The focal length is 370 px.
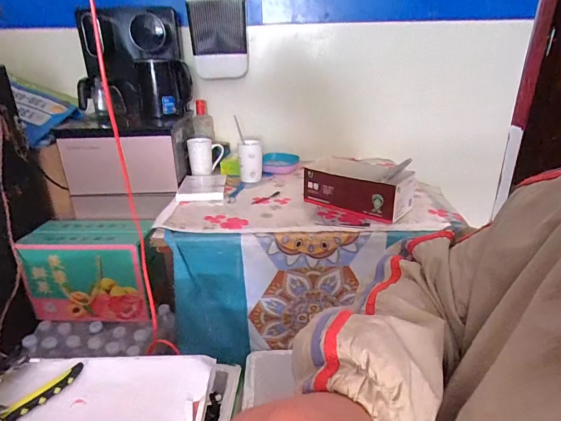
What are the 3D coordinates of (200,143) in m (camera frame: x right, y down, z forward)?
(-0.246, -0.204, 1.124)

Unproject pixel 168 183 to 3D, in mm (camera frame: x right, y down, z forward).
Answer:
(-312, -76, 1021)

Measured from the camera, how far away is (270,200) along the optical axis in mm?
981

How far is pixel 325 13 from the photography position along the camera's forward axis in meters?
1.079

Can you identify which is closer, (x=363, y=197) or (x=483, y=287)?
(x=483, y=287)

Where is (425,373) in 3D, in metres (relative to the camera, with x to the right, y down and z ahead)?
(0.100, 0.112, 0.253)

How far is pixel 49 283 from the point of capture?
943 mm

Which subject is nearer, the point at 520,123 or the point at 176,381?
the point at 176,381

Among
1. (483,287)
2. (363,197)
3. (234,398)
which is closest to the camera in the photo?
(483,287)

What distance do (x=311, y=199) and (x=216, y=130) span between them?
0.493 metres

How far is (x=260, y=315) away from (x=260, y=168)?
43.9 cm

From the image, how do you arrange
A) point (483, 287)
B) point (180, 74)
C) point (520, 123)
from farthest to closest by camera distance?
point (520, 123) → point (180, 74) → point (483, 287)

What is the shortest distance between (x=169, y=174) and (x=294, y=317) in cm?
50.9

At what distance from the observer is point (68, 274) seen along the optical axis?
94.1 cm

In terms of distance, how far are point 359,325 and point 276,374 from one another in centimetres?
68.9

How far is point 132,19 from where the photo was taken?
3.325 feet

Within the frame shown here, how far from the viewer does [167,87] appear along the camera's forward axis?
3.496ft

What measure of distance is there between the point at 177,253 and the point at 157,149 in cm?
32.2

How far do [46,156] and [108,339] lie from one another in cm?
52.9

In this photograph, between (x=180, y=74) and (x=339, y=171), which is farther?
(x=180, y=74)

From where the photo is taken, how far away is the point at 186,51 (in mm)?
1081

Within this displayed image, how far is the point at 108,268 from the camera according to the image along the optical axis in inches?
36.29

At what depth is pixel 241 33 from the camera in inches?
41.75
